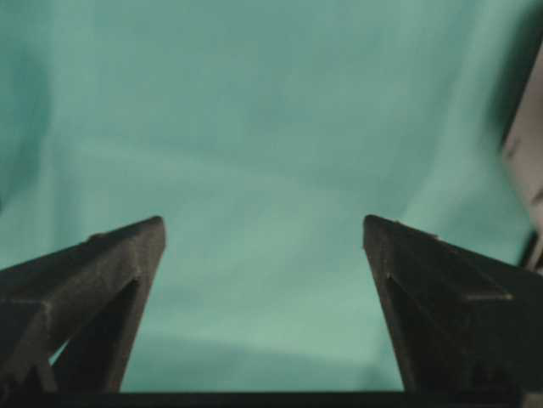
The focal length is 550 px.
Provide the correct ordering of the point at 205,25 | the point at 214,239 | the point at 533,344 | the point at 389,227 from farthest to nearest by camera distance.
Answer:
the point at 214,239
the point at 205,25
the point at 389,227
the point at 533,344

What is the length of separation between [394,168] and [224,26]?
0.152 meters

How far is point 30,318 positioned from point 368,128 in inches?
12.65

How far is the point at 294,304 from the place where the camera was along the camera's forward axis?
1.438 feet

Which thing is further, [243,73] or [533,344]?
[243,73]

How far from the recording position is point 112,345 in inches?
4.84

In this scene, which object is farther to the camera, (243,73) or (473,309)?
(243,73)

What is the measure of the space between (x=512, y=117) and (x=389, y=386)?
0.244 meters

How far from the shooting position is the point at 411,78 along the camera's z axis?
36.5 centimetres

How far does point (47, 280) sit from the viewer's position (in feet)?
0.329

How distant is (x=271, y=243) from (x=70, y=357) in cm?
30.0

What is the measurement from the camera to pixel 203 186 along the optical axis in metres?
0.400

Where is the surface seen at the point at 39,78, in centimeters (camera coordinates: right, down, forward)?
(-15.4, -8.9, 37.0)

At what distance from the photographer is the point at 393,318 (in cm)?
13.5

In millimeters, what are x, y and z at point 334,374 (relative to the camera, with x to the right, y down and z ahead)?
(56, 137, 464)

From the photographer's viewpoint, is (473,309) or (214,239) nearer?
(473,309)

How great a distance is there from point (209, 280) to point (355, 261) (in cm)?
11.4

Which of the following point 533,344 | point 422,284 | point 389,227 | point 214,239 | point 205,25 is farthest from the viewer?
point 214,239

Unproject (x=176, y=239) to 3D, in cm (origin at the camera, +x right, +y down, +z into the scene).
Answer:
(-7.0, 2.1, 41.8)

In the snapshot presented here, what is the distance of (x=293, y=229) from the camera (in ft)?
1.352

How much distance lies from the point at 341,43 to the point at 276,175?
0.329 ft

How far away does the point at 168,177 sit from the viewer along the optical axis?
398 millimetres

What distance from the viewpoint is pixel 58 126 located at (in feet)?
1.258
